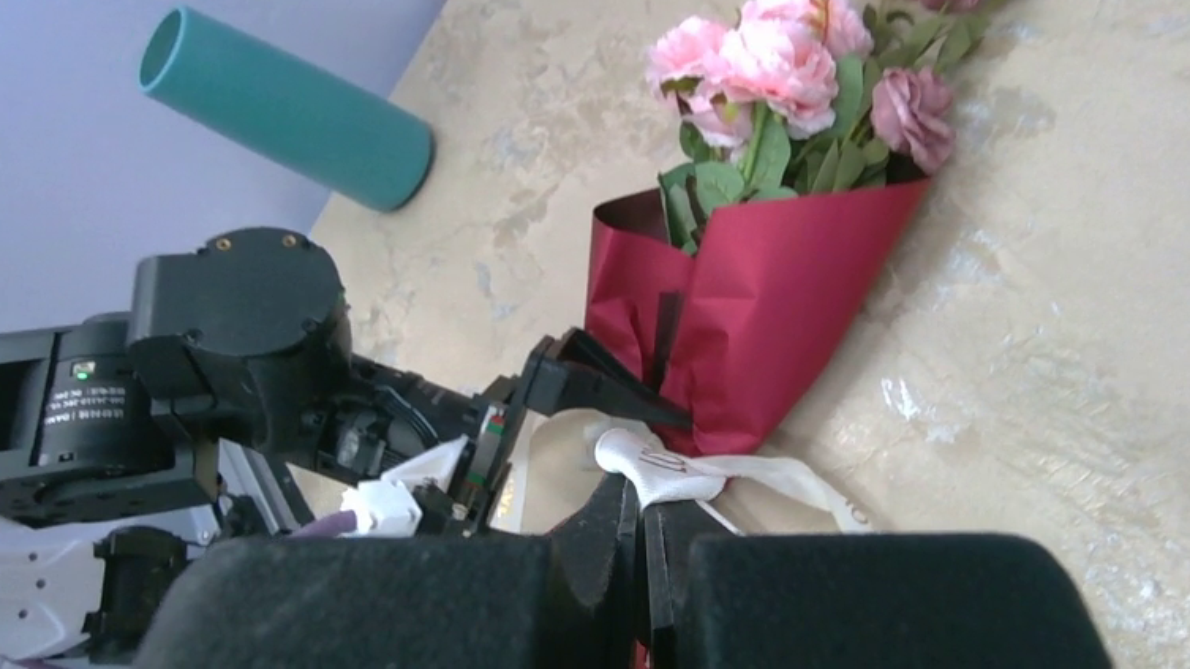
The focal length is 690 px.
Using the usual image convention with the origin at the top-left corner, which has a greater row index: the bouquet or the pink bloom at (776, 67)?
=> the bouquet
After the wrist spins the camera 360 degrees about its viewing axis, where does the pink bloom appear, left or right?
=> right
